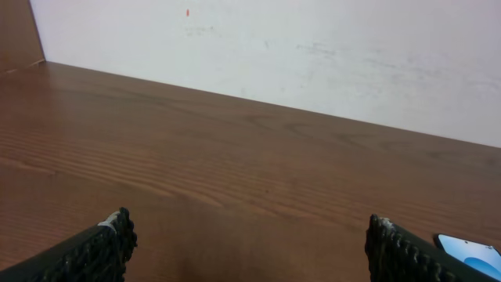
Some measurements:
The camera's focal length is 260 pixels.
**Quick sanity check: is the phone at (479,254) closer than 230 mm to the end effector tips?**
No.

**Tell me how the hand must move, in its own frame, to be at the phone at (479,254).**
277 mm to the right / 188 mm down / 145 mm forward.

